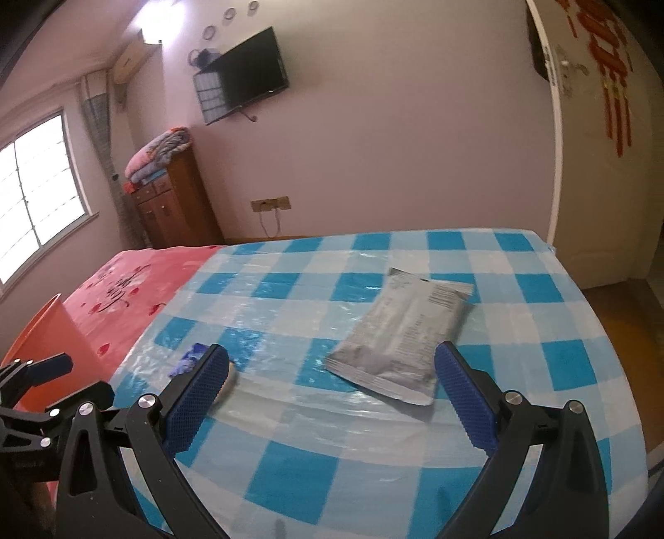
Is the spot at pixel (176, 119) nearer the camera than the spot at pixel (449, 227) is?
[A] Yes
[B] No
B
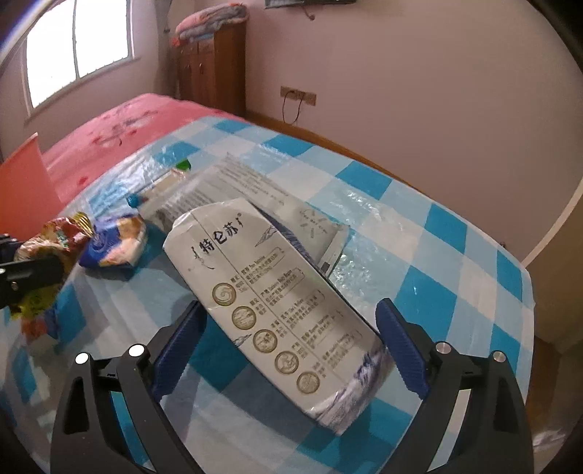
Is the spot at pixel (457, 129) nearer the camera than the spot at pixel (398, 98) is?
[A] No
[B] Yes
B
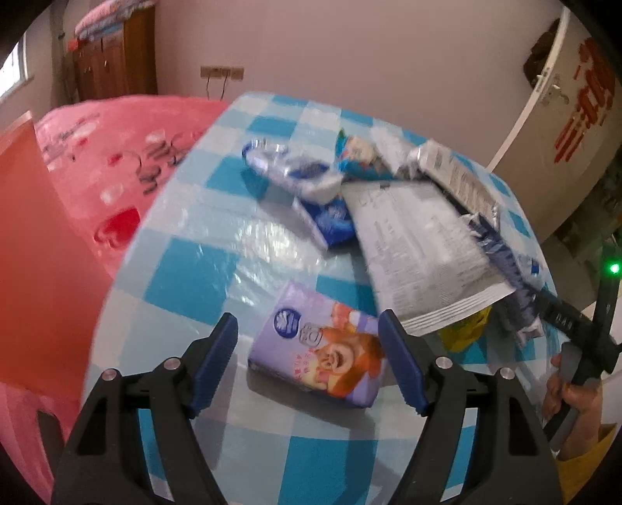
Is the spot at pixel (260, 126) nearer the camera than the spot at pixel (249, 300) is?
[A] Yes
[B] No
B
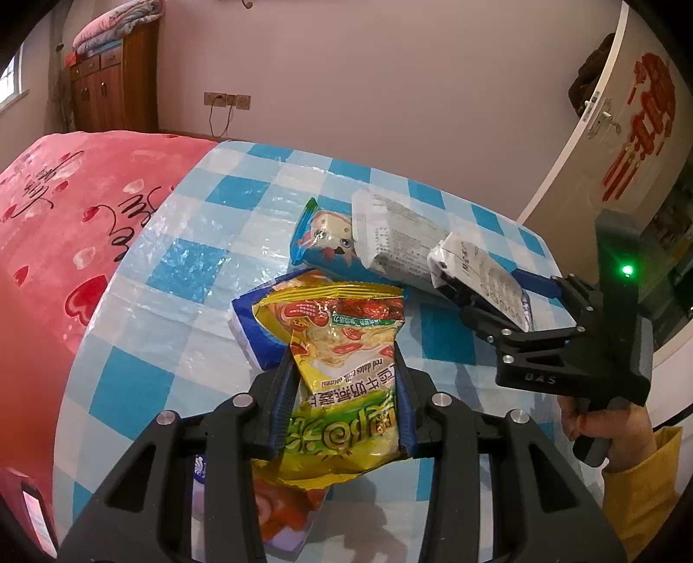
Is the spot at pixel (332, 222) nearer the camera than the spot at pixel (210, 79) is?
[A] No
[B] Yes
B
